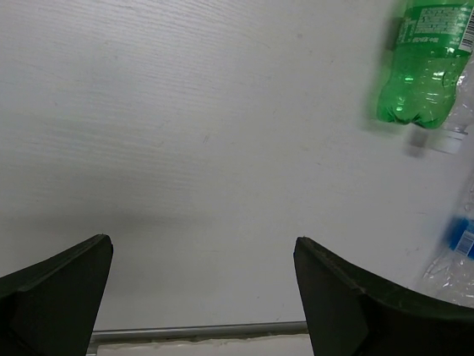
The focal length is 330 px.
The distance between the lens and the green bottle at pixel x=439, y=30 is twenty-seven centimetres.
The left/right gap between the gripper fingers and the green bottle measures nineteen centimetres to the right.
